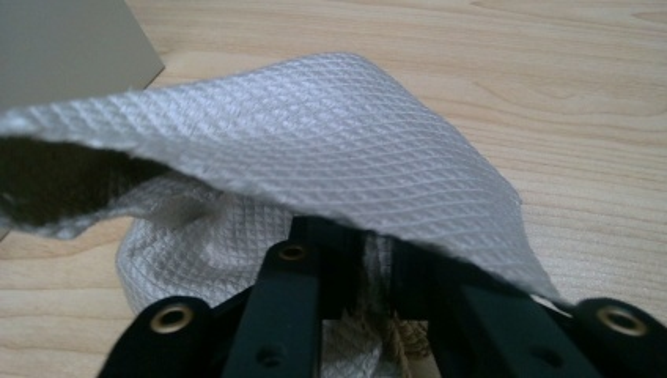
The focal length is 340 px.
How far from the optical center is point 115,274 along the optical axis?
0.402ft

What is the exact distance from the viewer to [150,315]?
0.191 ft

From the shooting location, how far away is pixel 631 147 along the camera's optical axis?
13.1cm

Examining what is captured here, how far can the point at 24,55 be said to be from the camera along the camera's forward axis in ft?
0.411

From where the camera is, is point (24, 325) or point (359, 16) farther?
point (359, 16)

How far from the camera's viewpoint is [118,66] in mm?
158

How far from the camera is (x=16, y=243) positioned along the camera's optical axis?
13.3cm

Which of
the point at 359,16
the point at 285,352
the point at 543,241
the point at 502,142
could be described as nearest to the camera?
the point at 285,352

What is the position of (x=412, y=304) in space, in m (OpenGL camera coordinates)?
(0.018, -0.026, -0.077)

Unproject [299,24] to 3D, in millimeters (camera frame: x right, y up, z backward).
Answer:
(-18, 91, -189)

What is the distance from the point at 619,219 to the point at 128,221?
179mm

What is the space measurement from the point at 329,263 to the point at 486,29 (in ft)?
0.521

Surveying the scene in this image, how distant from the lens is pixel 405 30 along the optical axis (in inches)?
7.02

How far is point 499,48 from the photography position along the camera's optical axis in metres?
0.165

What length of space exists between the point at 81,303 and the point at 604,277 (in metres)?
0.175

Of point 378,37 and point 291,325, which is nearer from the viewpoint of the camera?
point 291,325

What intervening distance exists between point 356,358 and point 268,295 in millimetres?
36

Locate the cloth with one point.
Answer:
(315, 134)
